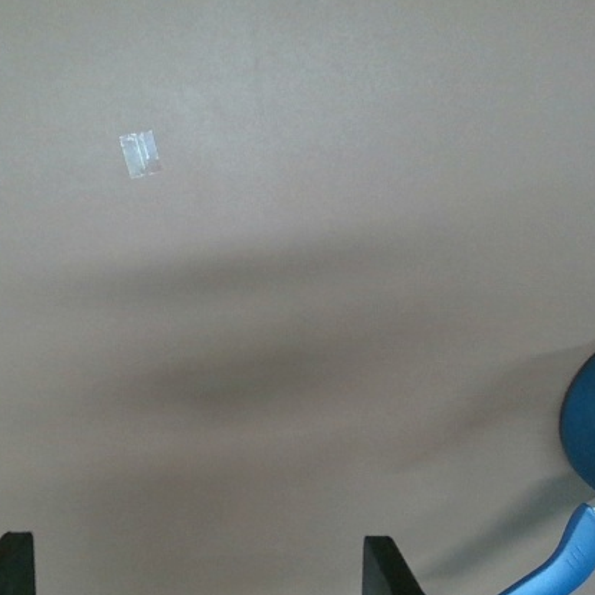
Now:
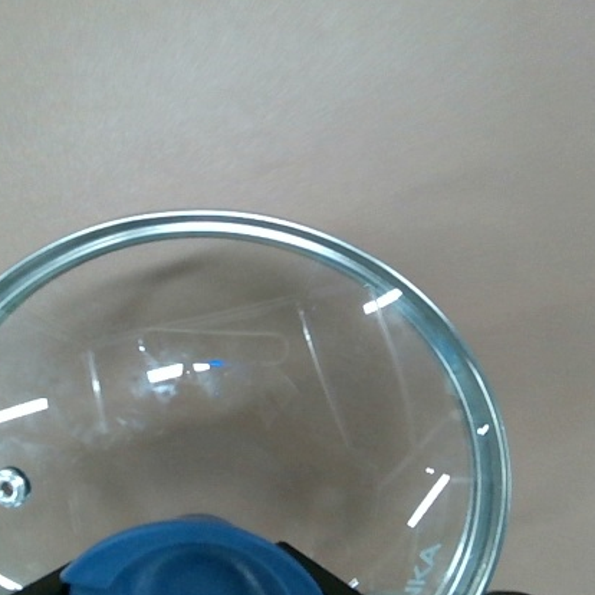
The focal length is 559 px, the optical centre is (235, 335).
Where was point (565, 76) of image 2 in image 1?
[313, 297]
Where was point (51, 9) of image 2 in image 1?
[49, 228]
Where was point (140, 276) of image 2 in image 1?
[79, 365]
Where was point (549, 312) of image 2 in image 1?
[299, 413]
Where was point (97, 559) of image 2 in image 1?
moved
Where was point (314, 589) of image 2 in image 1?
on the gripper
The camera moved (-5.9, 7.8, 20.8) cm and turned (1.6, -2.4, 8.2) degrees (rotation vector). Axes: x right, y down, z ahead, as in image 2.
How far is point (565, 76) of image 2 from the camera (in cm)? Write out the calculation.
Same point in image 1: (313, 297)
Lens distortion: small
With the camera's turn undone = (313, 297) rotated by (-1.6, 2.4, -8.2) degrees = (332, 300)
Disparity in x = 332 - 565 = -233 px
Pixels from centre = 332 - 235 = 97 px
Depth = (focal length * move right - pixels from centre * move ahead) / disparity = (559 * (-5.9) - 97 * 20.8) / (-233) = (-3298.1 - 2017.6) / (-233) = -5315.7 / (-233) = 22.8 cm
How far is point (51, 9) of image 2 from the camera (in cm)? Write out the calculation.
Same point in image 1: (49, 228)
Lens distortion: small
With the camera's turn undone = (49, 228) rotated by (-1.6, 2.4, -8.2) degrees = (63, 271)
Disparity in y = 271 - 9 = 262 px
Pixels from centre = 271 - 335 = -64 px
Depth = (focal length * move down - pixels from centre * move ahead) / disparity = (559 * 7.8 - (-64) * 20.8) / 262 = (4360.2 - (-1331.2)) / 262 = 5691.4 / 262 = 21.7 cm
